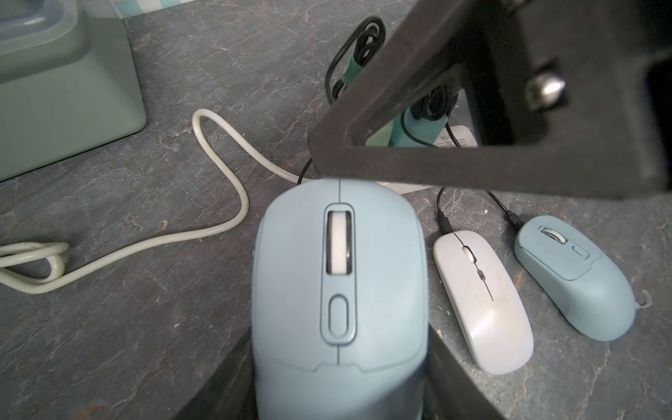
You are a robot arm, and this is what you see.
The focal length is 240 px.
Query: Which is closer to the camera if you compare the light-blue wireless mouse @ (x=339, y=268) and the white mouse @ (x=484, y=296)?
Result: The light-blue wireless mouse
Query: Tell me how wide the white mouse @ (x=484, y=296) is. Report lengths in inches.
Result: About 2.2 inches
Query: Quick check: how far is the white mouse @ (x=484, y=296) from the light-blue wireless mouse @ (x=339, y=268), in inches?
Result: About 7.1 inches
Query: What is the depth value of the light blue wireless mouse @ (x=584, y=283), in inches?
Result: About 7.6 inches
